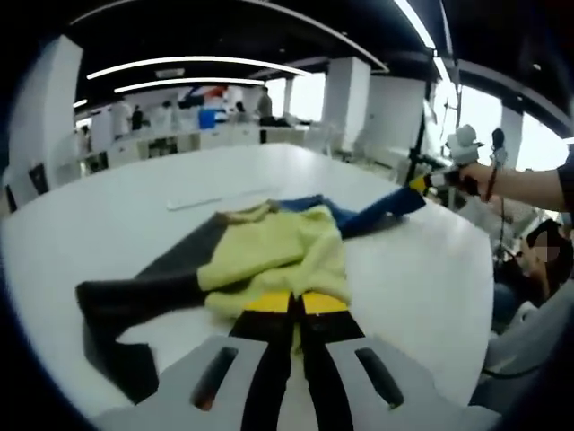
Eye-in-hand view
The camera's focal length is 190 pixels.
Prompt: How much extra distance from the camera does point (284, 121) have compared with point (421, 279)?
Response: 2.49 m

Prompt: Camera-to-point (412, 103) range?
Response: 3.46 m

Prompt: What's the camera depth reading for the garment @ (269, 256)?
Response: 0.22 m

